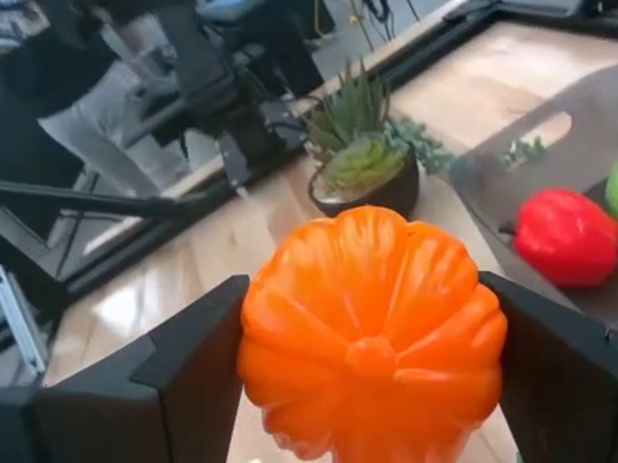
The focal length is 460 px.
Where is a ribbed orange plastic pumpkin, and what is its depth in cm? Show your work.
Position in the image: (371, 328)
Edges: (241, 334), (507, 334)
Apparent size = 507 - 241 = 266 px
Real size ≈ 5.1 cm
Distance = focal length × real size / apparent size = 460 × 5.1 / 266 = 8.8 cm
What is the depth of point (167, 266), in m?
0.585
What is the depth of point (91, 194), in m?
0.587
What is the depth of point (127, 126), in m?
0.966
